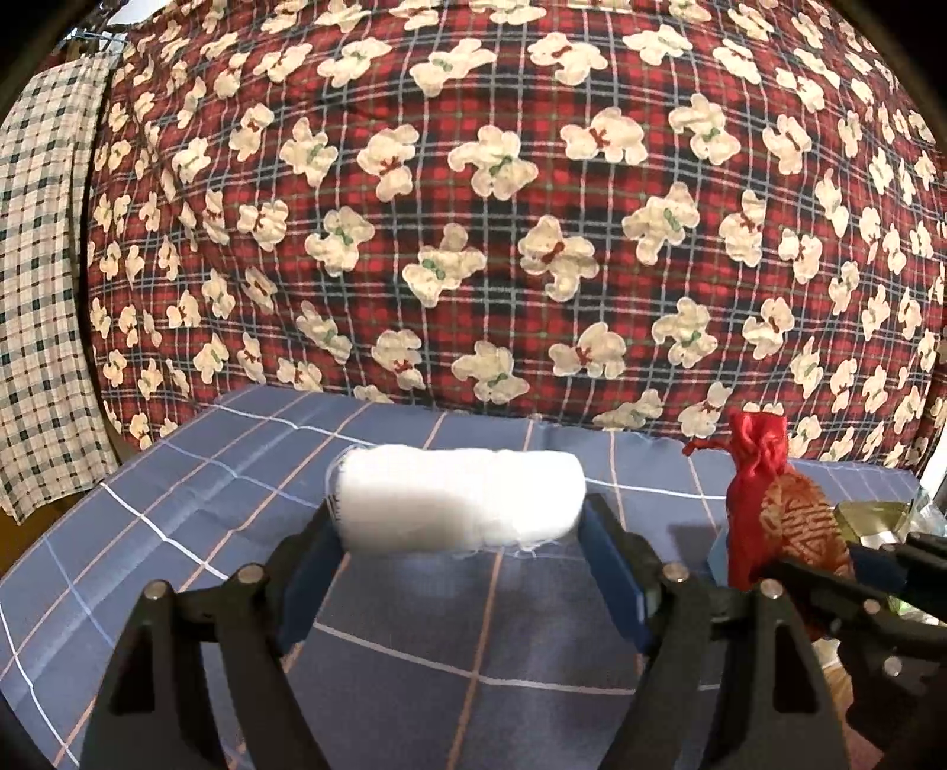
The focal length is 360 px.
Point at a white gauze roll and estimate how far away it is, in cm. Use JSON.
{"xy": [399, 498], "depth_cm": 10.1}
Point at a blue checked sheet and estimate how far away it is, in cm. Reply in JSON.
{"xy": [438, 661], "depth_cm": 14.7}
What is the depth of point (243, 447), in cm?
30.5
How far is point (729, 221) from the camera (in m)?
0.238
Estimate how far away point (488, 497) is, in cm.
10.4
